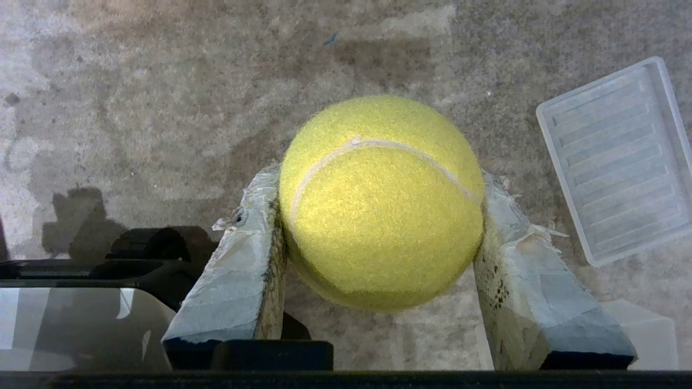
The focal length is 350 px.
Operator: Tell me: point (55,208) or point (524,27), which is nearer the camera?
(1) point (524,27)
(2) point (55,208)
Robot: 1
Operator: What's the distance from my viewpoint to the ribbed lid at (619,162)?
(1) 215.9 cm
(2) 439.5 cm
(3) 52.1 cm
(4) 106.1 cm
Robot: 3
Operator: What is the distance between the camera and point (48,250)?
(1) 61.0 cm
(2) 31.4 cm
Robot: 1
Operator: What's the as-the-crow-flies distance from point (55,208) to the ribbed lid at (619,162)?
(1) 91.4 cm
(2) 138.1 cm
(3) 208.5 cm
Robot: 1
Operator: How far from point (527,57) is point (602,228)?
(1) 59.4 cm
(2) 13.9 cm
(3) 28.7 cm
(4) 123.0 cm
Robot: 3
Operator: Work out how far point (527,57) is from the camera's viewpoint.
(1) 50.8 cm
(2) 91.6 cm
(3) 15.6 cm
(4) 28.1 cm
Robot: 1
Operator: How far does point (629,65) lie from the point of view of this shot?
(1) 50.2 cm
(2) 92.3 cm
(3) 312.9 cm
(4) 170.0 cm
Robot: 1
Operator: i need the depth for point (559,79)
(1) 146.4 cm
(2) 72.4 cm
(3) 103.0 cm
(4) 50.9 cm
Robot: 4
